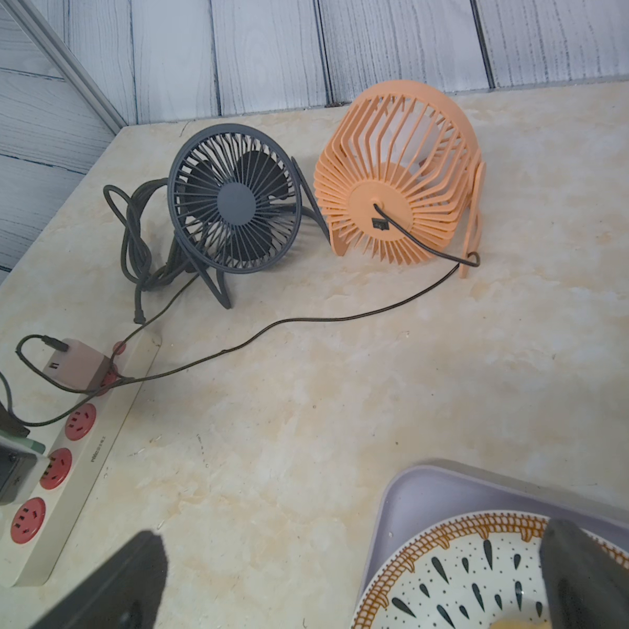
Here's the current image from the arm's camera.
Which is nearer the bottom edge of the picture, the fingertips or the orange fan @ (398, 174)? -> the fingertips
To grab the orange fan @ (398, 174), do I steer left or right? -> right
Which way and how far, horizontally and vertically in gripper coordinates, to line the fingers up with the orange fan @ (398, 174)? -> right: 5.0 cm; up: 6.8 cm
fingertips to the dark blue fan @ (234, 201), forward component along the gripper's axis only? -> 30.7 cm
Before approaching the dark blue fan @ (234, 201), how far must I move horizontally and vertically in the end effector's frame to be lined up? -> left: 10.3 cm; up: 4.3 cm
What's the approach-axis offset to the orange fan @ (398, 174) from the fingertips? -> 25.9 cm
